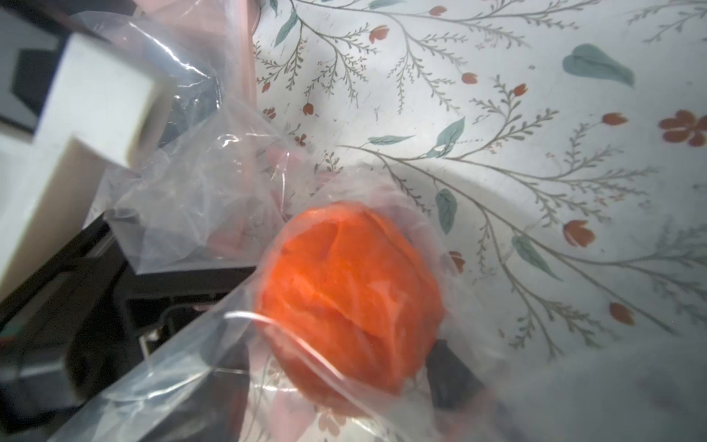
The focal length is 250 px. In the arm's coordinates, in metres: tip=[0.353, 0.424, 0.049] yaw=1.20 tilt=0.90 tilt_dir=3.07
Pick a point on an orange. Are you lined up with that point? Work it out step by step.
Orange: pixel (348, 307)
Going straight down, the gripper lands at: (367, 350)
Gap right in the image ≈ 0.008 m, ignoring height (the point only appears left of the landing spot because of the viewpoint)
Gap up in the image ≈ 0.016 m
Image right, in the arm's axes = (cos(yaw), sin(yaw)) = (cos(1.20), sin(1.20)) = (0.362, 0.932)
Image up, in the arm's axes = (-sin(yaw), cos(yaw)) = (-0.932, 0.362)
Move = gap right × image right + gap up × image up = 0.008 × (0.362, 0.932) + 0.016 × (-0.932, 0.362) = (-0.012, 0.013) m
Target = tip + move = (0.353, 0.424) + (-0.012, 0.013) = (0.341, 0.437) m
Length of the move = √((-0.012)² + 0.013²) = 0.018 m
Lined up (within 0.02 m)? 0.018 < 0.02, so yes
